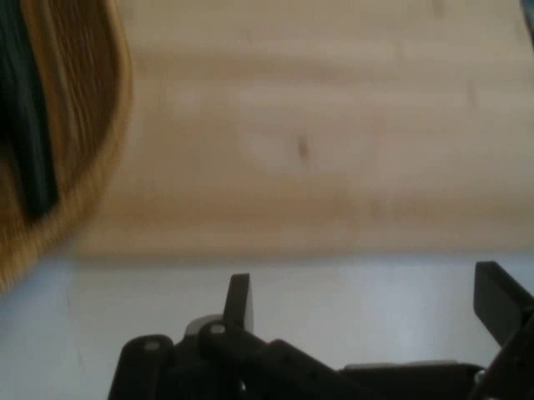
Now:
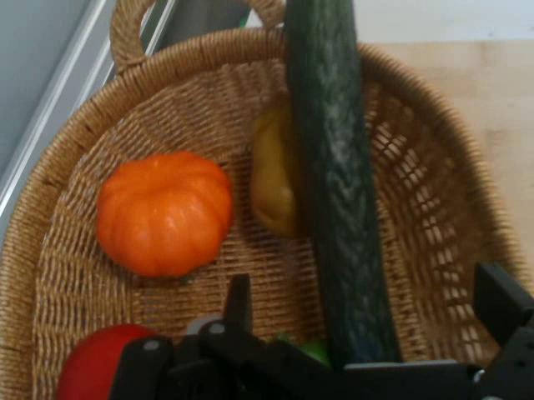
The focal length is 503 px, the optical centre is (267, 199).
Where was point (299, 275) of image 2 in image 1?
out of view
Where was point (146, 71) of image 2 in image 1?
out of view
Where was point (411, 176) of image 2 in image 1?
out of view
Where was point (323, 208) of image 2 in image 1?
out of view
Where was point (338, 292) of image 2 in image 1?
out of view
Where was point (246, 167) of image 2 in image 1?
out of view
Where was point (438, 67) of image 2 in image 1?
out of view
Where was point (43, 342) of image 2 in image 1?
out of view
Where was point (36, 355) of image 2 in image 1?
out of view
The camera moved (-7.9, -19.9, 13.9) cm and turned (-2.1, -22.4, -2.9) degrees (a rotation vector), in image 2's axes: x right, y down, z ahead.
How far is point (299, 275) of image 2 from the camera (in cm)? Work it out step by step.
Match in image 1: out of view, so can't triangulate
Depth ≈ 31.3 cm
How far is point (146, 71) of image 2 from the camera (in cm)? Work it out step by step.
Match in image 1: out of view, so can't triangulate
Depth ≈ 31.3 cm
